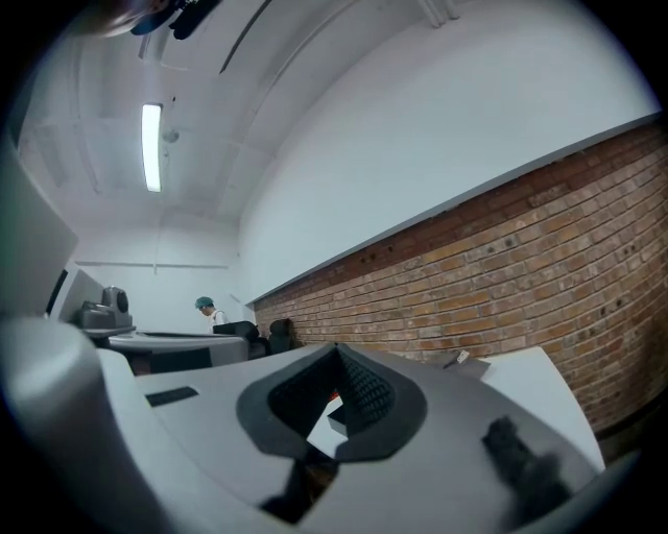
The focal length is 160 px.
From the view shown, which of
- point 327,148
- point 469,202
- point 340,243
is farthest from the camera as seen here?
point 327,148

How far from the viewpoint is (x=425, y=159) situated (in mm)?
557

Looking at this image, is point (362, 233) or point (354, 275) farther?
point (354, 275)

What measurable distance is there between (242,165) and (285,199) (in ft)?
3.774

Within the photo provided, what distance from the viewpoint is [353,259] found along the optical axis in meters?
1.019

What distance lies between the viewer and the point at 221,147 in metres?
1.427

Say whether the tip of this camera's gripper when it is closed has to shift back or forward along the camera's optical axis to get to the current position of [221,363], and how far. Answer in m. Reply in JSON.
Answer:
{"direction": "back", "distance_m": 0.019}

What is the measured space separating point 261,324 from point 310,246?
1848mm

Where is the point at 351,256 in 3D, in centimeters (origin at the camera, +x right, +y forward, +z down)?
(8.6, 103.0, -7.8)

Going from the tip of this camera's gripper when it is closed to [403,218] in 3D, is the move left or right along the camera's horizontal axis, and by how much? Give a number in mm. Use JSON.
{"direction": "right", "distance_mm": 293}

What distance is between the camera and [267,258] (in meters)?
1.663

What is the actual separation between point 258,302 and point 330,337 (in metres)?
1.682

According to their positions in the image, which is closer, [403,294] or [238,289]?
[403,294]

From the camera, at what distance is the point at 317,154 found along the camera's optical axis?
1077 millimetres

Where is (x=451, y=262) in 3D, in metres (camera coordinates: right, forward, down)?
(0.508, 0.621, -0.026)

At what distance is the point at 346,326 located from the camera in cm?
104.4

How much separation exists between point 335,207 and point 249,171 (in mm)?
1860

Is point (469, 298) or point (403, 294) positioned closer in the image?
point (469, 298)

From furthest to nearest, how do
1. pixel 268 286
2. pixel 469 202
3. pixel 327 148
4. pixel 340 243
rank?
pixel 268 286 → pixel 327 148 → pixel 340 243 → pixel 469 202

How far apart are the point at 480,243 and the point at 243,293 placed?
2.947 metres

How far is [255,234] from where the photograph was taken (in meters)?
2.017

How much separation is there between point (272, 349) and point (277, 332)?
0.204m

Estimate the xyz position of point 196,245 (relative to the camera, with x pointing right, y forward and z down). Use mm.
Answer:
(-2481, 2213, -393)

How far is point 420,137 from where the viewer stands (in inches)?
22.00

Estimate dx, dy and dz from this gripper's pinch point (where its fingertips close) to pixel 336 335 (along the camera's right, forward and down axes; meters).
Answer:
(-0.004, 1.000, 0.442)

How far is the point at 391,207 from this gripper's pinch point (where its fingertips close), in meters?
0.712

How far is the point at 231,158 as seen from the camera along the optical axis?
158.8 cm
